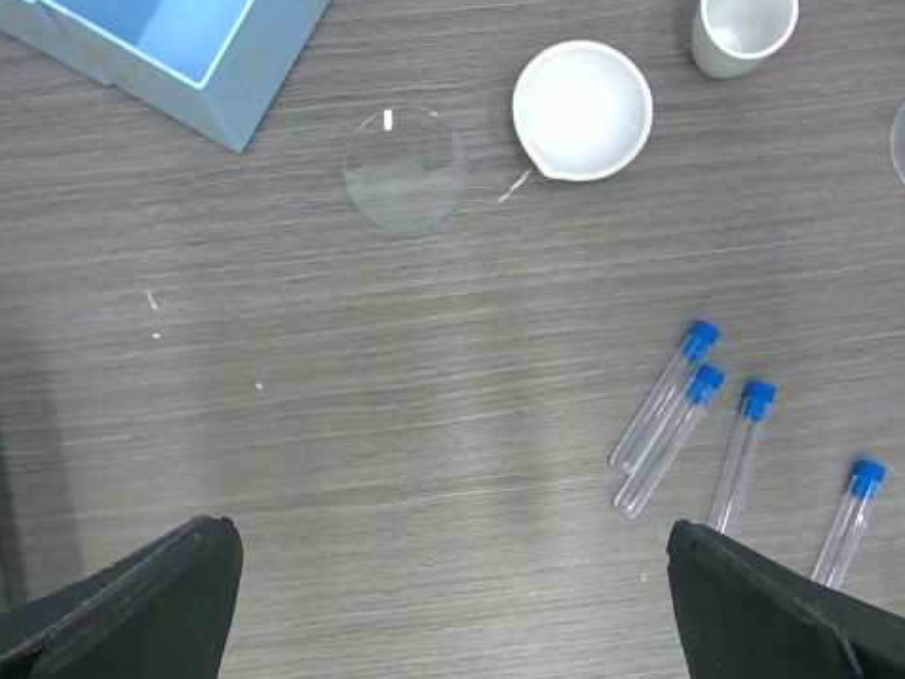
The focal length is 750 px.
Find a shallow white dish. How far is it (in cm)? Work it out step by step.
Pixel: (582, 111)
Edges: (512, 111), (653, 111)
Span in pixels = 653 − 512 = 141 px
Physical span ≈ 6.6 cm
Depth = focal length × physical span ÷ span in pixels = 750 × 6.6 ÷ 141 = 35.1 cm
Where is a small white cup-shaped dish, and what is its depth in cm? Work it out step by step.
Pixel: (746, 27)
Edges: (691, 34), (789, 34)
Span in pixels = 789 − 691 = 98 px
Physical span ≈ 4.4 cm
Depth = focal length × physical span ÷ span in pixels = 750 × 4.4 ÷ 98 = 33.7 cm
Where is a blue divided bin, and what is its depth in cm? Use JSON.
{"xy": [164, 37], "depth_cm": 36.4}
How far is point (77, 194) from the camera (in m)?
0.362
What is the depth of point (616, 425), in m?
0.367
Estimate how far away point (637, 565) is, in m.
0.366
